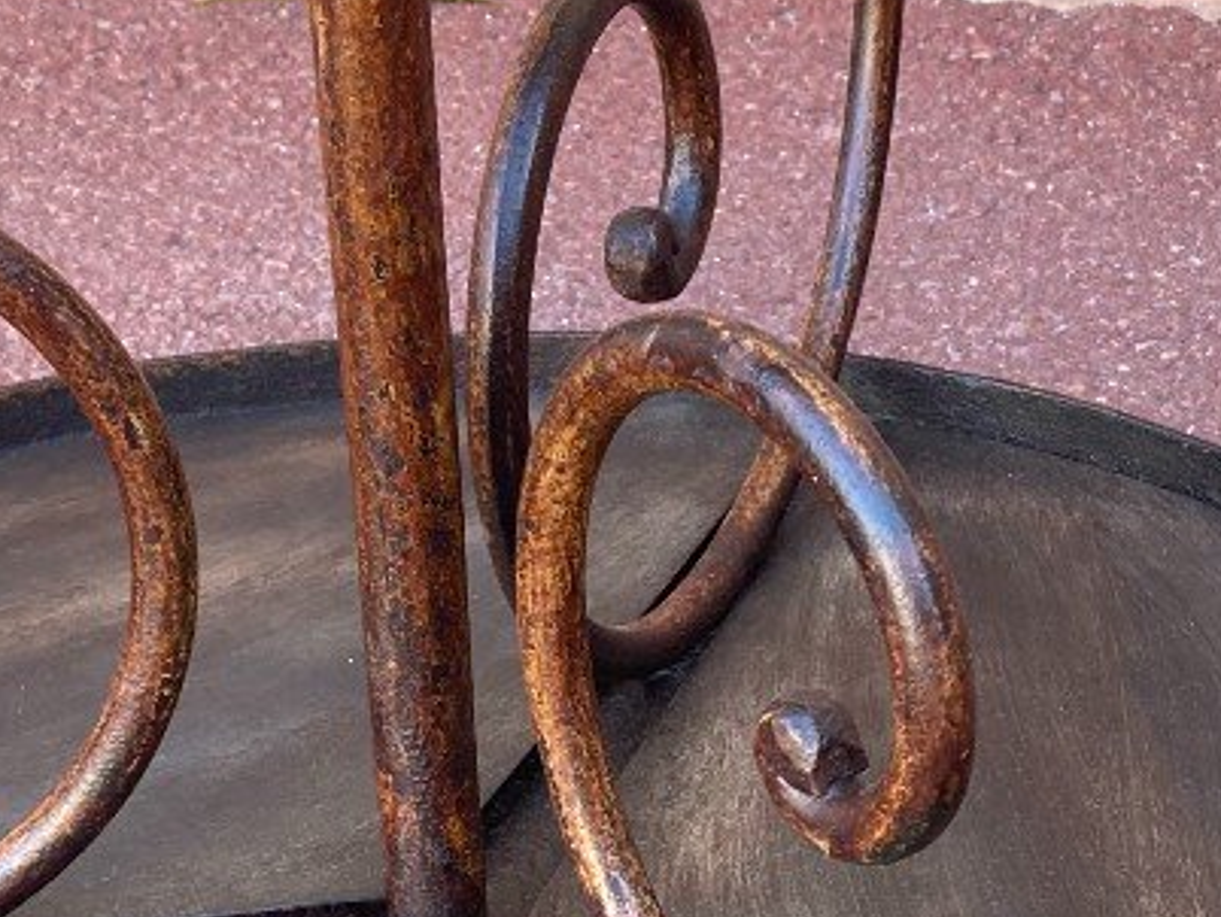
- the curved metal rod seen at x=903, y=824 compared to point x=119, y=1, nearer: the curved metal rod seen at x=903, y=824
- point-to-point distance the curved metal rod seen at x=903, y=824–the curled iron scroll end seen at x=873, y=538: 0.06 m
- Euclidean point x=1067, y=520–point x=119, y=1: 0.63 m
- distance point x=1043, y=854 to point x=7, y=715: 0.29 m
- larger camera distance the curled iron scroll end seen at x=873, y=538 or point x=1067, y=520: point x=1067, y=520
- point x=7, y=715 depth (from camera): 1.31 m
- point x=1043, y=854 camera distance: 1.25 m
